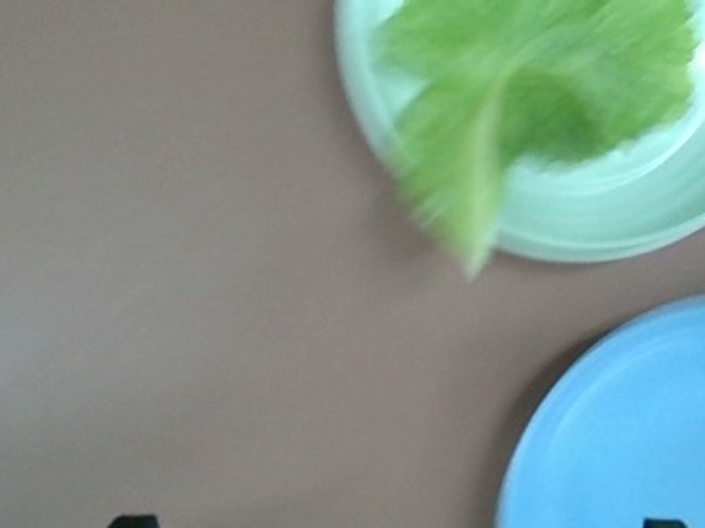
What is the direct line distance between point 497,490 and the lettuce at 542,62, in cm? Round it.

19

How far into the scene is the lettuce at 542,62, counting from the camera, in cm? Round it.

33

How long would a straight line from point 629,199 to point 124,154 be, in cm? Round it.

22

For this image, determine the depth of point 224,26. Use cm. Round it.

36

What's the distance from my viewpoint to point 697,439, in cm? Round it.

34

